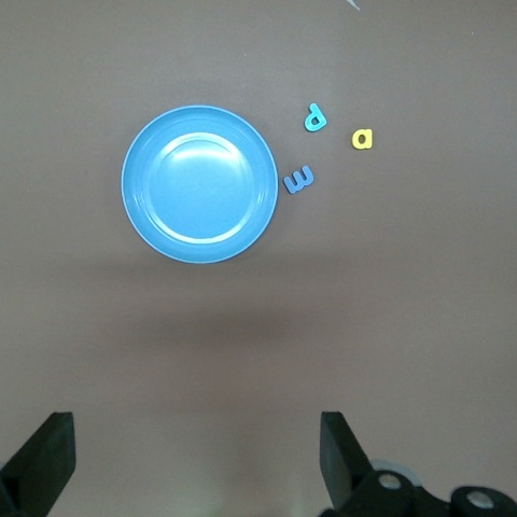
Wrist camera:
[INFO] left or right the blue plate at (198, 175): Left
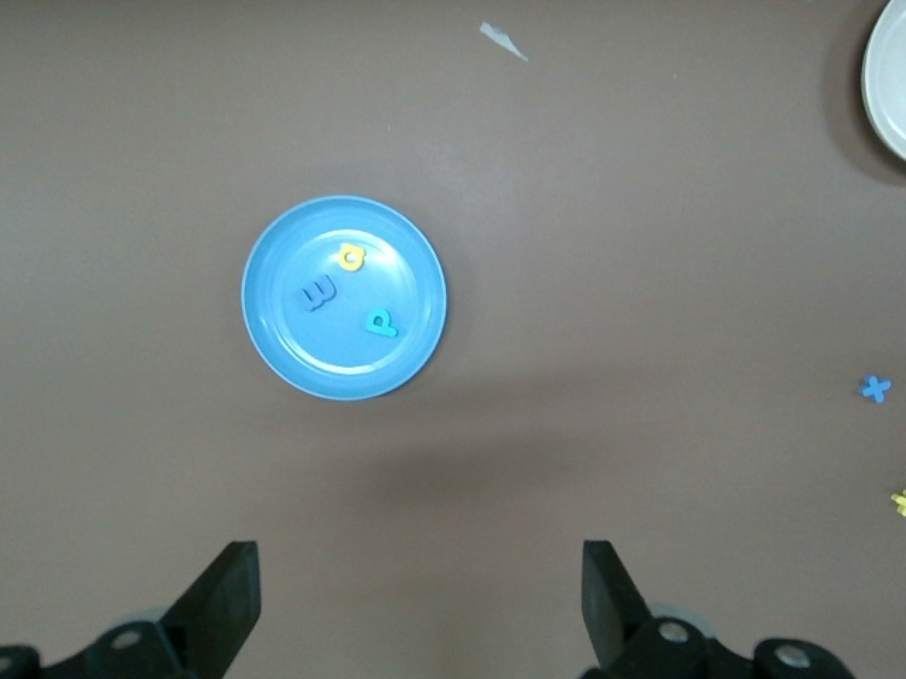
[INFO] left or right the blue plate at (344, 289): Left
